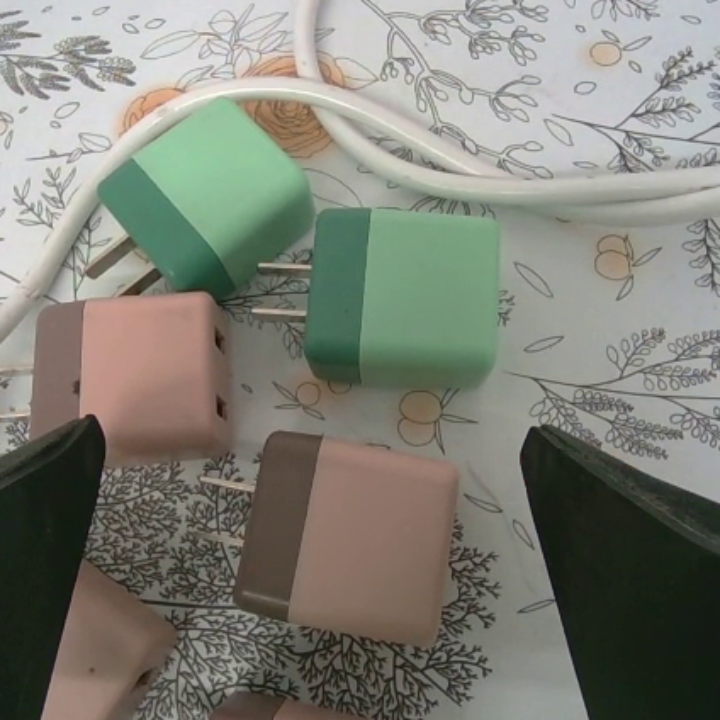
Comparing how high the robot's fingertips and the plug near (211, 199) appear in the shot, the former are lower.
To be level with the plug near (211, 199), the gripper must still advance 6.0 cm.
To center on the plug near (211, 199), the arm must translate left.
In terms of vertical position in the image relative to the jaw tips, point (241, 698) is further down.
